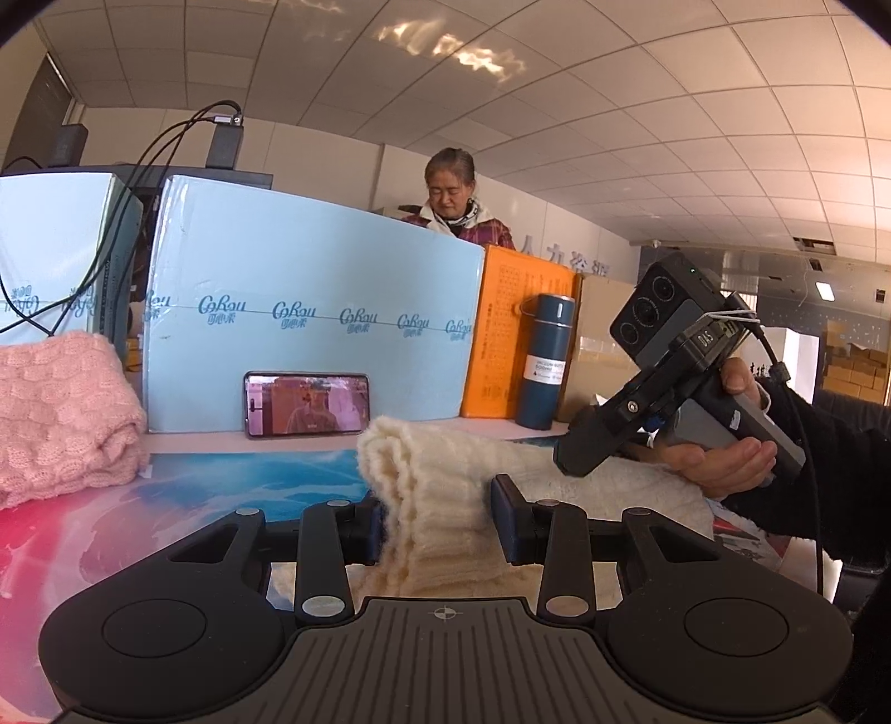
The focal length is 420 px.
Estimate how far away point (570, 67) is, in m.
2.03
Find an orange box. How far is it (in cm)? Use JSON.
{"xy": [513, 340], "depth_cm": 69.7}
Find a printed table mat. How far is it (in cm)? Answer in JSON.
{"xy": [251, 474], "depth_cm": 33.5}
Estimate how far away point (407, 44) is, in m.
2.03
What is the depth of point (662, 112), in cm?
223.8
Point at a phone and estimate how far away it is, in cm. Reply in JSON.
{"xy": [307, 404], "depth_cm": 46.7}
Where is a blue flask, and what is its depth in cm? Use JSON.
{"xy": [546, 362], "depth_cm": 65.9}
